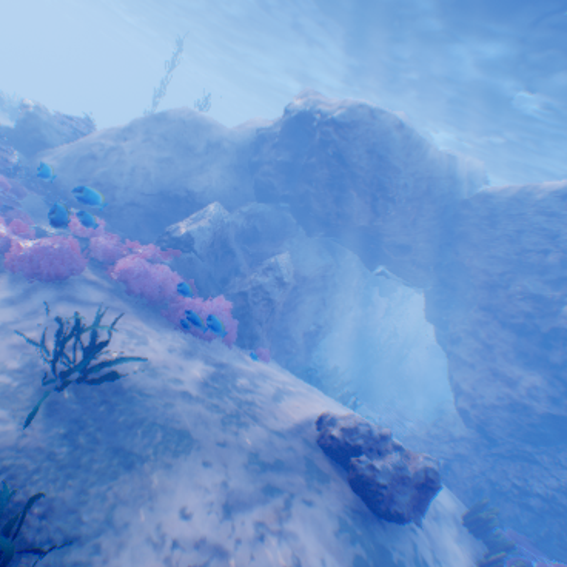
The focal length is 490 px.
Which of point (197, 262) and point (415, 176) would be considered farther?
point (415, 176)

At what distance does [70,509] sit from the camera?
541 centimetres

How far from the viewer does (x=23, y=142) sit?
14.6 metres

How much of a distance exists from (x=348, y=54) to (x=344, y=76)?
12.0 feet

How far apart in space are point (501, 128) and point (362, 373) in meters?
12.4

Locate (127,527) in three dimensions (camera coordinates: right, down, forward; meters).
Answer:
(-1.77, 2.70, 5.50)

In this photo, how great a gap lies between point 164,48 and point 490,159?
38.0 metres

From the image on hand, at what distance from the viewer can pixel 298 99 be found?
1406cm

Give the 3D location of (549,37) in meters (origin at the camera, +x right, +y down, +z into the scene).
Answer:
(7.12, -6.77, 14.24)

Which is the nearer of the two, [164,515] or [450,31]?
[164,515]

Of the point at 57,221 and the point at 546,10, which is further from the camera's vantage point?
the point at 546,10

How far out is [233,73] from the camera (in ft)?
141

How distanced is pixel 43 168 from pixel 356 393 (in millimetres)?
15708

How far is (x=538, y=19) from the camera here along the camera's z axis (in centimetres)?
1365

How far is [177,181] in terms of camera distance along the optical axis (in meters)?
13.9

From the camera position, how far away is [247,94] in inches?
1982

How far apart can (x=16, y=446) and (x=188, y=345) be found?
13.3 ft

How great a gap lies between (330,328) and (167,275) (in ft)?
41.4

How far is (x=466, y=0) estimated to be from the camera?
14376 mm

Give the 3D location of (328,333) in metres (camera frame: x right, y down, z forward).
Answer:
(1.79, 2.07, 21.95)

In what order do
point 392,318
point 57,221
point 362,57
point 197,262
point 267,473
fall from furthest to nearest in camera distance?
point 392,318
point 362,57
point 197,262
point 57,221
point 267,473

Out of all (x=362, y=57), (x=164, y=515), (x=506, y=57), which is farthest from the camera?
(x=362, y=57)

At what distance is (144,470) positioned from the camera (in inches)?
241
